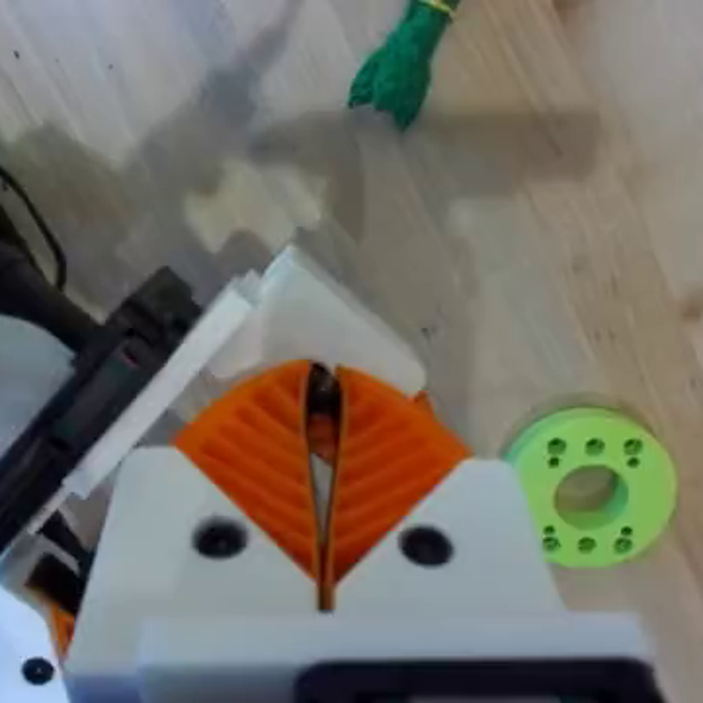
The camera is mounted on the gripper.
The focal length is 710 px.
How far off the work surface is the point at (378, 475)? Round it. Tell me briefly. Measured up from the work surface, the point at (378, 475) is at 27 centimeters.
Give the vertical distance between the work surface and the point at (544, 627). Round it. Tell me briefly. Relative to the work surface, the height of the point at (544, 627) is 30 centimeters.
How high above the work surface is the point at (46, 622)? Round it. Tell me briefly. The point at (46, 622) is 18 centimeters above the work surface.
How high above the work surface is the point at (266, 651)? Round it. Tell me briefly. Measured up from the work surface, the point at (266, 651) is at 31 centimeters.
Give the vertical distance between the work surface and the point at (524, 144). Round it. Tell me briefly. Relative to the work surface, the height of the point at (524, 144) is 0 centimeters.
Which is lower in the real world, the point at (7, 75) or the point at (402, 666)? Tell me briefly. The one that's lower is the point at (7, 75).
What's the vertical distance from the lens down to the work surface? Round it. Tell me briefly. The camera is 37 centimeters above the work surface.
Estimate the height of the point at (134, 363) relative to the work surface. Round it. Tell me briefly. Relative to the work surface, the height of the point at (134, 363) is 19 centimeters.
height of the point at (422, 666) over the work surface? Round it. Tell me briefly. Measured up from the work surface, the point at (422, 666) is at 31 centimeters.
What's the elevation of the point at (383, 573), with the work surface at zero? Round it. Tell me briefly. Measured up from the work surface, the point at (383, 573) is at 29 centimeters.
